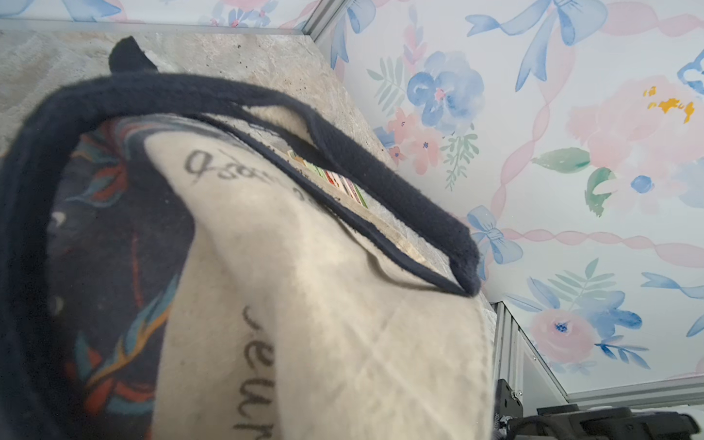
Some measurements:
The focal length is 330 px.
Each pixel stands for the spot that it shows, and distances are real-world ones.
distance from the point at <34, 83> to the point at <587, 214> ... 809 millimetres
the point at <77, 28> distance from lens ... 323 millimetres
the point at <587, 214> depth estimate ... 631 millimetres
